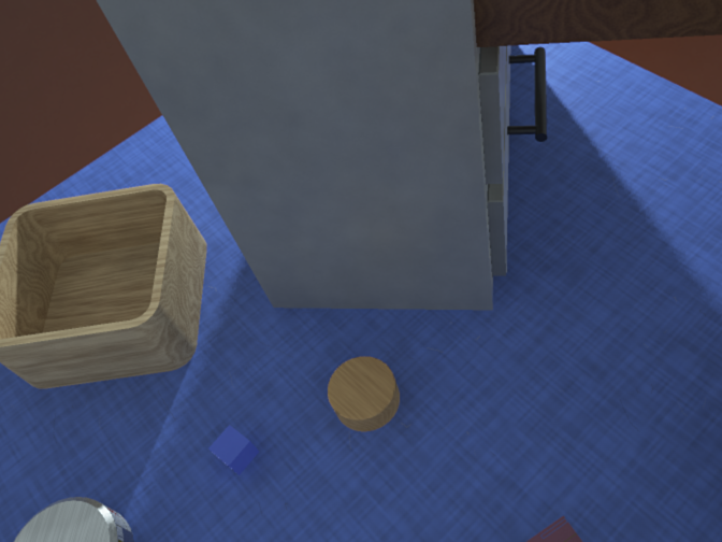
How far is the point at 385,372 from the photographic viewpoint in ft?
1.81

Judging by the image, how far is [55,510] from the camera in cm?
53.1

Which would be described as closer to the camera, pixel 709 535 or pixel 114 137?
pixel 709 535

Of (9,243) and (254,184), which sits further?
(9,243)

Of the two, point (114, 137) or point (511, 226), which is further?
point (114, 137)

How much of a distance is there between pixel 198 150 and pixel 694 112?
495mm

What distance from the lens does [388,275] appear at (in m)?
0.57

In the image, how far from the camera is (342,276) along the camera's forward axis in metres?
0.58

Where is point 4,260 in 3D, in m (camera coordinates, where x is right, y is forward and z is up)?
(-0.314, 0.633, 0.009)

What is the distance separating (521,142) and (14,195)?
1.52 metres

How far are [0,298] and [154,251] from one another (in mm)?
141

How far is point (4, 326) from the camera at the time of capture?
2.032ft

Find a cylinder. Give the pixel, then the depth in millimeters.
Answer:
(363, 394), 544 millimeters

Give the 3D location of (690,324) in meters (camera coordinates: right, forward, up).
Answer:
(0.270, 0.549, -0.044)

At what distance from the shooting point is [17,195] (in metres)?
1.80

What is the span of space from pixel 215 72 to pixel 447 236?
0.20m

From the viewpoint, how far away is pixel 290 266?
576 mm

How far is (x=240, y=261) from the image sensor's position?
67.8 cm

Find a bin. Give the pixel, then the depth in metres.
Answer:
(94, 285), 0.692 metres

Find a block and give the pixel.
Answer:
[233, 450]
